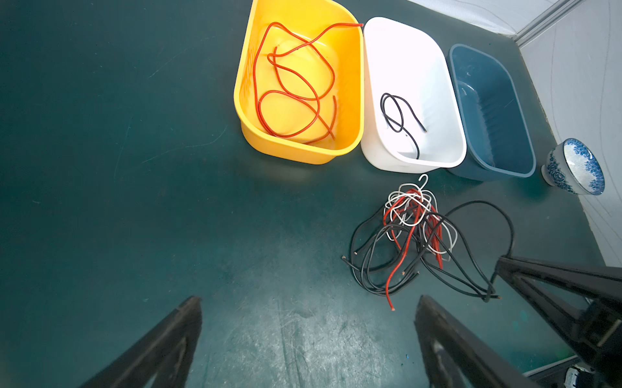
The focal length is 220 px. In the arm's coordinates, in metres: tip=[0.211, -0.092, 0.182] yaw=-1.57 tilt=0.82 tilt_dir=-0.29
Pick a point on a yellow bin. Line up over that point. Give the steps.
Yellow bin: at (295, 151)
Spot straight below the gripper: (258, 280)
Error right in the picture ≈ 0.030 m
Error up in the picture ≈ 0.141 m
Picture right, in the arm's axes = (cos(yaw), sin(yaw)) = (cos(-1.57), sin(-1.57)) = (0.001, -1.000)
Picture up, in the arm's axes = (-sin(yaw), cos(yaw)) = (1.000, 0.001)
Move = error right · picture right + error up · picture up = 0.030 · (0.001, -1.000) + 0.141 · (1.000, 0.001) = (0.141, -0.030) m
Goal = tip + move = (0.211, -0.092) + (0.141, -0.030) = (0.352, -0.122) m
Distance to move = √(0.141² + (-0.030)²) = 0.144 m
Lined up to begin with (within 0.02 m)? 0.144 ≥ 0.02, so no
